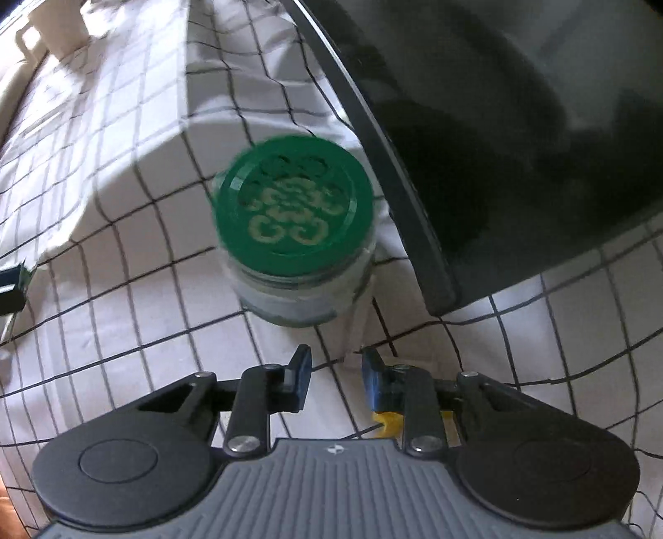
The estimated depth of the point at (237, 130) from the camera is 18.1 cm.
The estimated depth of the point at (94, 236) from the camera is 19.2 cm.
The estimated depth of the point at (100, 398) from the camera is 17.1 cm.
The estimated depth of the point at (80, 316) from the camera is 18.5 cm.
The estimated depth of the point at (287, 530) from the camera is 3.5 cm.
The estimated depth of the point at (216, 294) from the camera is 19.5 cm.
